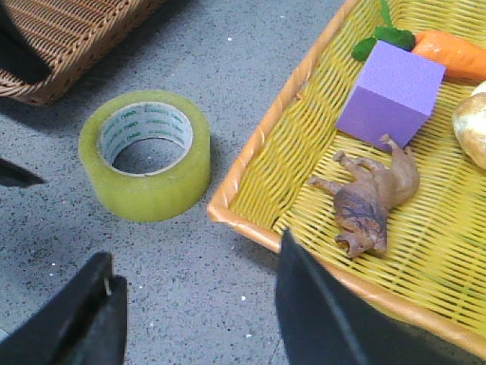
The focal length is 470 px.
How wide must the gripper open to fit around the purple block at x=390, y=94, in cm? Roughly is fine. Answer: Approximately 6 centimeters.
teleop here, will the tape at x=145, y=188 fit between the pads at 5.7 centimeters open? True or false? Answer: False.
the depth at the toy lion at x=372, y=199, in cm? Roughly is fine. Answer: Approximately 35 centimeters.
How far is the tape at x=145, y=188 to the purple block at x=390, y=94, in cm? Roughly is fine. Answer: Approximately 21 centimeters.
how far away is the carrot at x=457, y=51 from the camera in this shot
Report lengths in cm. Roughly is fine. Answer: Approximately 43 centimeters.
